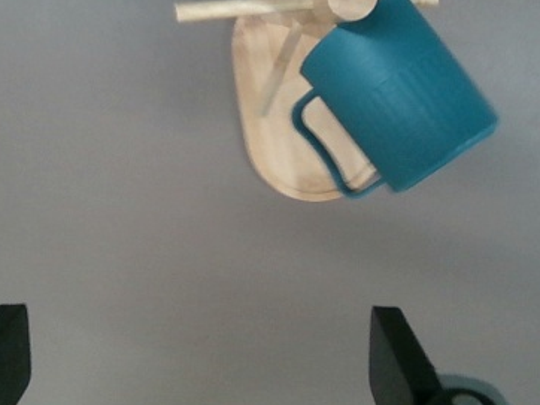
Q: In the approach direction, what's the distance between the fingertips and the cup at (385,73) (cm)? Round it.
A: Around 15 centimeters
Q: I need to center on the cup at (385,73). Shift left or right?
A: Right
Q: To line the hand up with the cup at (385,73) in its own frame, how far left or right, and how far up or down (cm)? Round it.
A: Right by 9 centimeters, up by 7 centimeters
